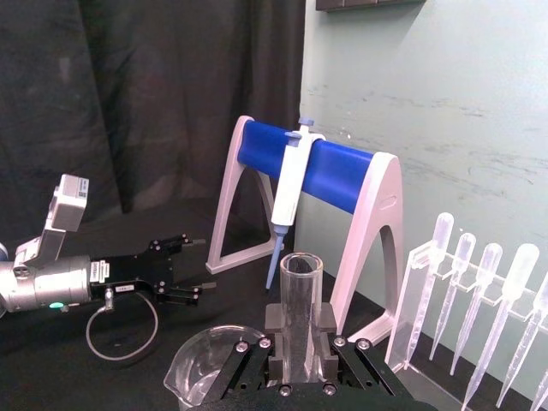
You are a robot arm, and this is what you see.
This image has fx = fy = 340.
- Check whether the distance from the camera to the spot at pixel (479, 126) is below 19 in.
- no
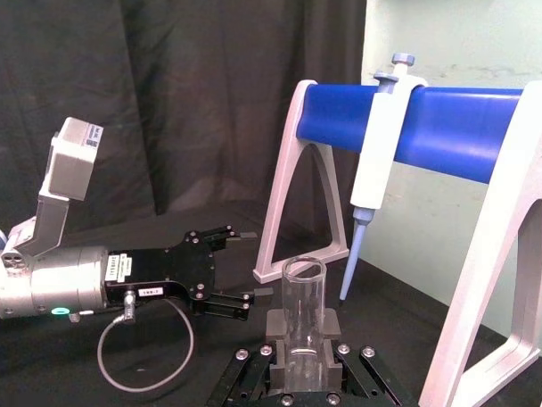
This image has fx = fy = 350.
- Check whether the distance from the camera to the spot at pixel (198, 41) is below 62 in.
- yes
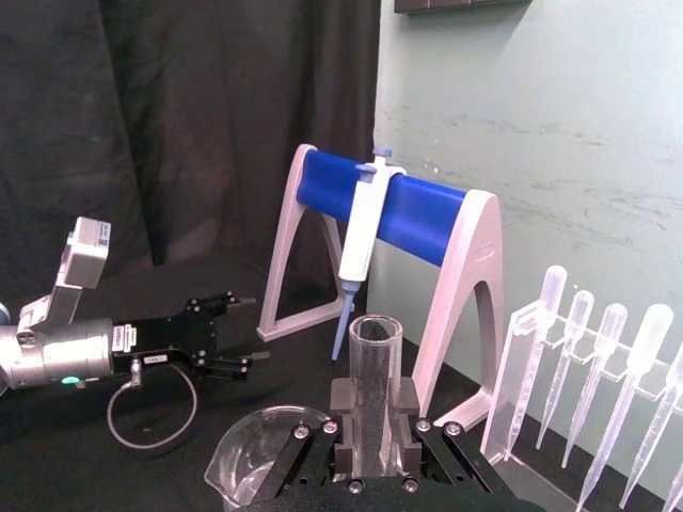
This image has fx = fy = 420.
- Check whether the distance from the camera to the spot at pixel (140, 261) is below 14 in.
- no
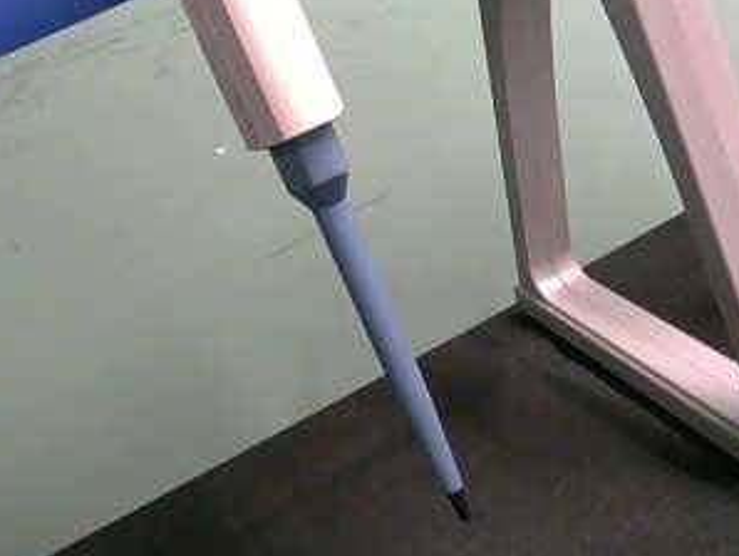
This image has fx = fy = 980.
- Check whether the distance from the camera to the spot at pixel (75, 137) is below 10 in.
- no
